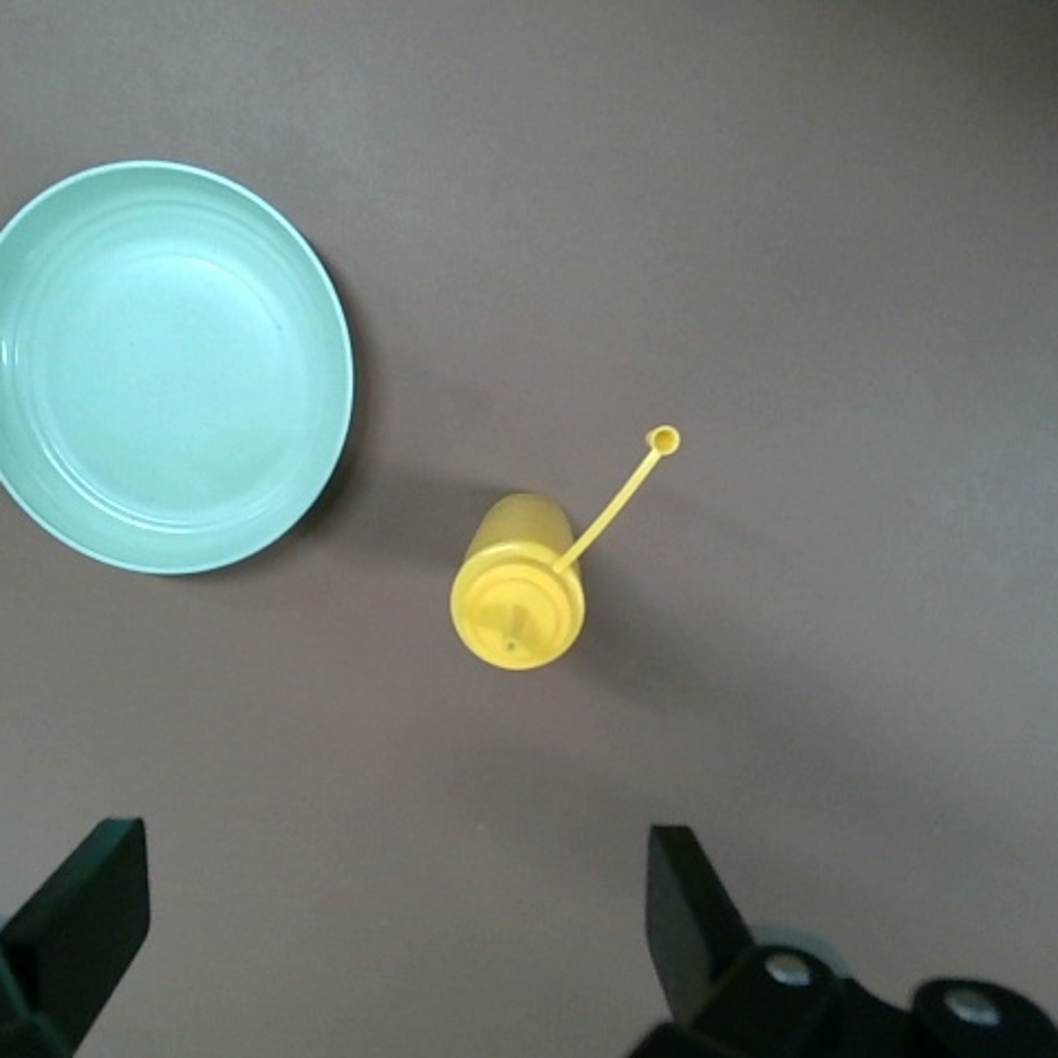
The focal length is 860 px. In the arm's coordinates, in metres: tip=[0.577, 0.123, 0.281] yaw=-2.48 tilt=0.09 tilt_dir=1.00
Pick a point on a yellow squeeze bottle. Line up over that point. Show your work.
Yellow squeeze bottle: at (516, 594)
Where the gripper would land: (460, 644)
Offset right in the image: about 0.020 m
Offset up in the image: about 0.020 m
Image right, in the arm's axes = (cos(yaw), sin(yaw)) = (cos(-2.48), sin(-2.48)) = (-0.789, -0.614)
Image up, in the arm's axes = (-sin(yaw), cos(yaw)) = (0.614, -0.789)
Move = offset right * image right + offset up * image up = 0.020 * (-0.789, -0.614) + 0.020 * (0.614, -0.789) = (-0.004, -0.028) m
Goal = tip + move = (0.577, 0.123) + (-0.004, -0.028) = (0.573, 0.095) m
Distance to move = sqrt((-0.004)^2 + (-0.028)^2) = 0.028 m
Already lined up (within 0.02 m)? 0.028 >= 0.02, so no
